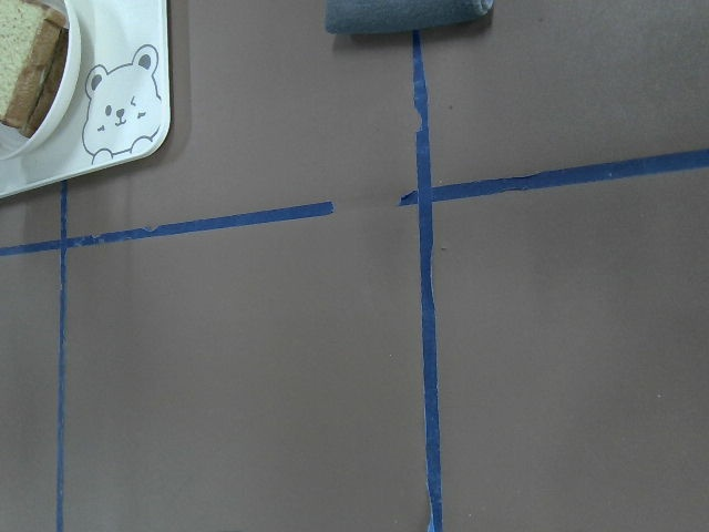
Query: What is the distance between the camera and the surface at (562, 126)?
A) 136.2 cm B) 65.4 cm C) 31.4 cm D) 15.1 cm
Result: C
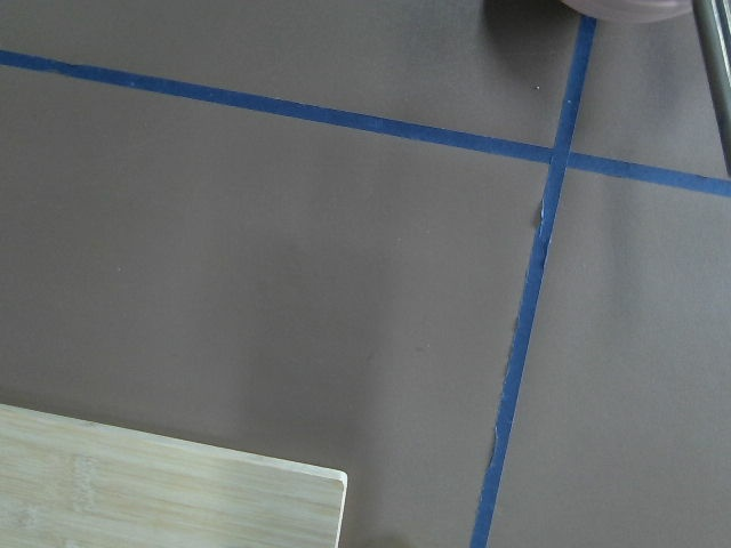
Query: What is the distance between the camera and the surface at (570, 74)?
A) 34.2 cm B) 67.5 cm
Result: A
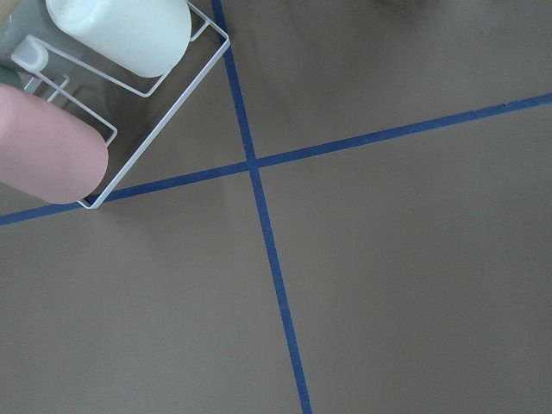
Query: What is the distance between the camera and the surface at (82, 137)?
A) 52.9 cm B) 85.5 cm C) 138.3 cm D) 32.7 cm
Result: D
